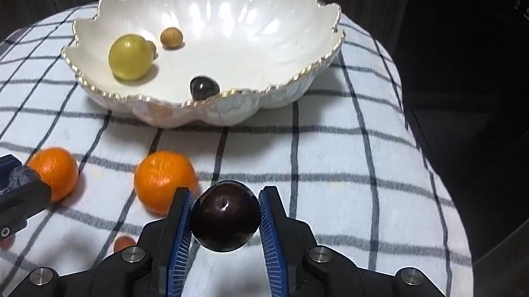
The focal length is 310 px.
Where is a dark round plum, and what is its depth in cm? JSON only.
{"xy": [225, 216], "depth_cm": 10.2}
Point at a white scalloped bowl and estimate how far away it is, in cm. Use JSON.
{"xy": [259, 34], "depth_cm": 37.9}
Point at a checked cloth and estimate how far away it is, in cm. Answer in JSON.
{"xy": [342, 159], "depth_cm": 23.5}
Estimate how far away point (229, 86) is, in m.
0.311
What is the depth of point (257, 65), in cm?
33.7
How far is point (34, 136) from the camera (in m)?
0.273
